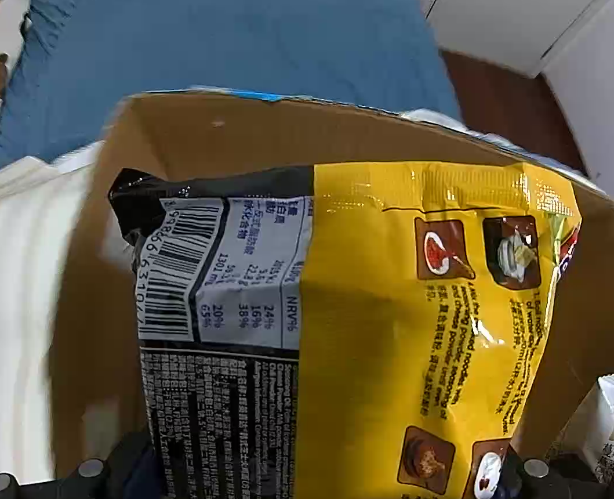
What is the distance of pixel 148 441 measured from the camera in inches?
3.12

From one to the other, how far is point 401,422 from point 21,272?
27.7 cm

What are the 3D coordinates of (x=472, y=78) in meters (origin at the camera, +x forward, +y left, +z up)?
(1.389, -0.742, 0.813)

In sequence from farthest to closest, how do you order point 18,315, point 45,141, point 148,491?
1. point 45,141
2. point 18,315
3. point 148,491

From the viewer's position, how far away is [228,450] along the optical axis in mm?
77

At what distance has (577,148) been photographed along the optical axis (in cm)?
137.4

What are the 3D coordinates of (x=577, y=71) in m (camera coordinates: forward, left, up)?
(1.185, -1.263, 0.912)

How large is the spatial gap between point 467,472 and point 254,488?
5.4 centimetres

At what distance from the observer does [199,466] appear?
0.08m

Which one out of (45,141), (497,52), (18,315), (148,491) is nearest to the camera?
(148,491)

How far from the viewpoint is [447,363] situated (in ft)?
0.23

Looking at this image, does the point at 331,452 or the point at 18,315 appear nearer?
the point at 331,452

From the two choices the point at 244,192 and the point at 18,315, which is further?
the point at 18,315

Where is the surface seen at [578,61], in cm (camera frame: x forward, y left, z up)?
(115.4, -125.8, 95.1)

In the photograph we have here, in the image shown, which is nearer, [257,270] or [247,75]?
[257,270]

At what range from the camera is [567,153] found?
1375 millimetres

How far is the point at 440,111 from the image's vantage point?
859 millimetres

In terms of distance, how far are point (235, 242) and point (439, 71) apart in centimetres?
104.4

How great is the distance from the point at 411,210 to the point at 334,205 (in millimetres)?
18

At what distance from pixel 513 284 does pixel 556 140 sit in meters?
1.83

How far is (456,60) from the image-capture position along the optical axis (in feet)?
4.63

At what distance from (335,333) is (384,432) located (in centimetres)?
2.6

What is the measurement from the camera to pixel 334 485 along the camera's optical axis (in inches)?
2.86
